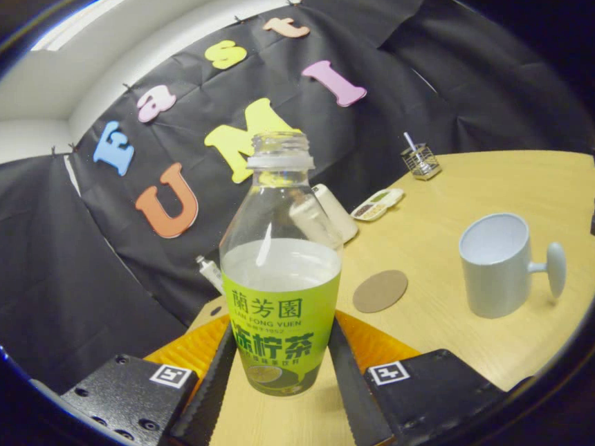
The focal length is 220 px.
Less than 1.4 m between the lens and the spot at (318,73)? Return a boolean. true
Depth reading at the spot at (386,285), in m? 0.307 m
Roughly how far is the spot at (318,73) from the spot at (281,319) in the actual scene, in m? 0.975 m
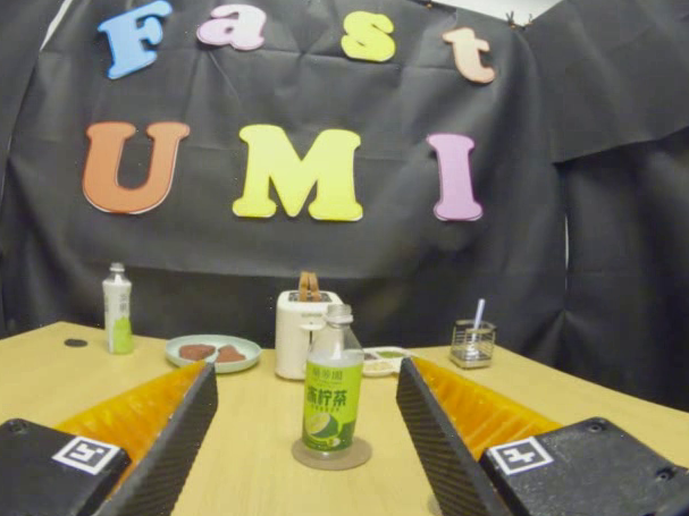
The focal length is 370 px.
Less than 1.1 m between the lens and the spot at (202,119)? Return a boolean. true
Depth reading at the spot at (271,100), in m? 0.872 m
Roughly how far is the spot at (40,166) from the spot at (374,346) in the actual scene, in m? 1.071 m
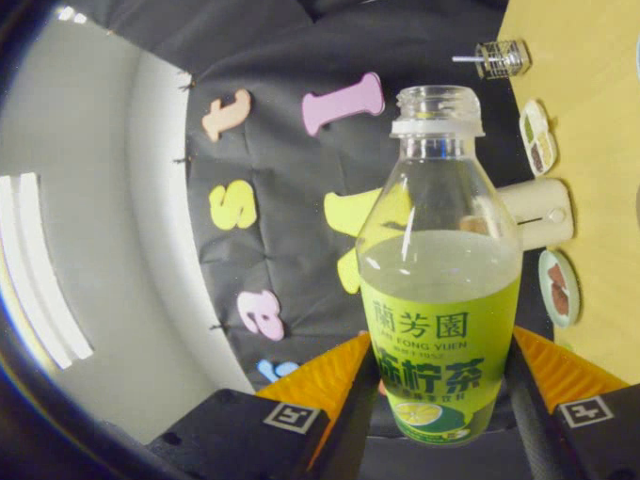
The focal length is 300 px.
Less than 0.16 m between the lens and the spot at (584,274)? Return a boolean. false
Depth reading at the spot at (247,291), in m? 1.148 m
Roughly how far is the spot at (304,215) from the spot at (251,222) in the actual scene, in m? 0.218 m
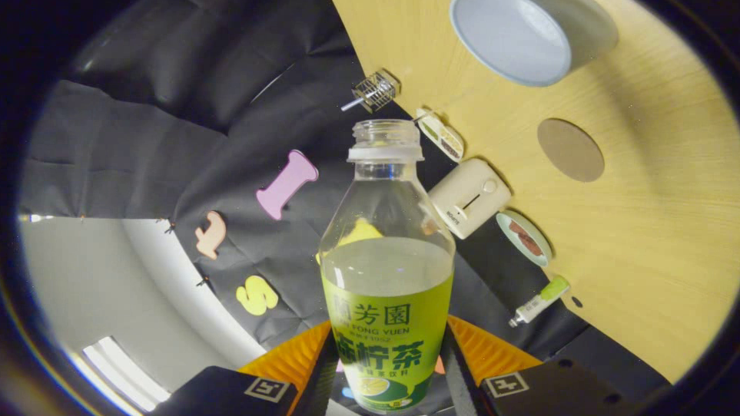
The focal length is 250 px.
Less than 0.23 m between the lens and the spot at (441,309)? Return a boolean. true
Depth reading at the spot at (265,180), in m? 0.895 m
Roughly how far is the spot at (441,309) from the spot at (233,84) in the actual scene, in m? 1.077 m
